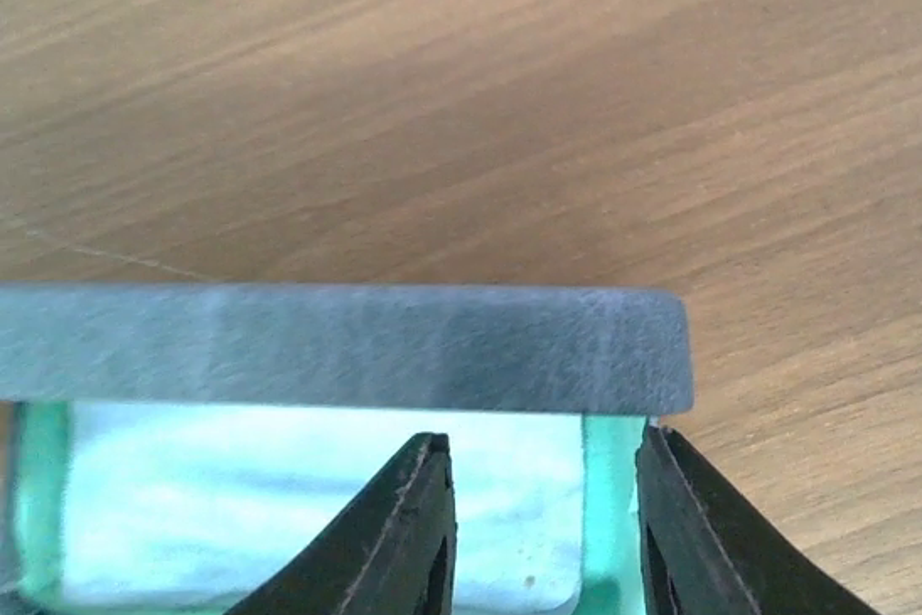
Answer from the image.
**Question:** What two moves in the plane at right angles to the fingers would put the TCP in line with the grey lid at pixel (552,349)? Answer in millimeters.
**Answer:** 1 right, then 20 up

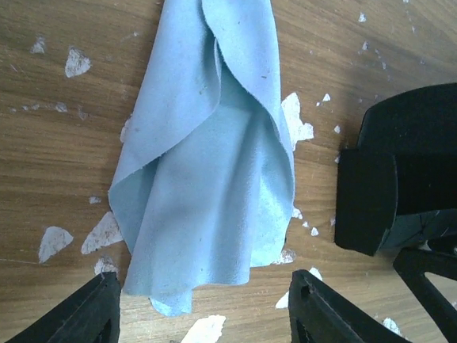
**Question:** What two moves in the plane at right angles to the fingers would put the TCP in line with the light blue cloth at pixel (200,194)? Answer in millimeters.
**Answer:** 1 left, then 15 up

